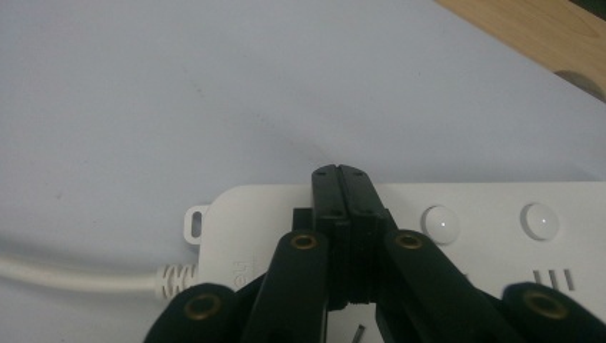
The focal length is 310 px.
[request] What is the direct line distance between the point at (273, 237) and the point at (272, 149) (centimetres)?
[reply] Estimated: 5.6cm.
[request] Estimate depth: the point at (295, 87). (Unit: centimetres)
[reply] 17.2cm or so.
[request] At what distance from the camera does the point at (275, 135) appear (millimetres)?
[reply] I'd estimate 161mm.
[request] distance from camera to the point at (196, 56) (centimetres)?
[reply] I'd say 17.0cm.
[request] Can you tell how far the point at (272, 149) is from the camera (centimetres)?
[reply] Close to 15.8cm.
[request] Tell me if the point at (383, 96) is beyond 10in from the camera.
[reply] no
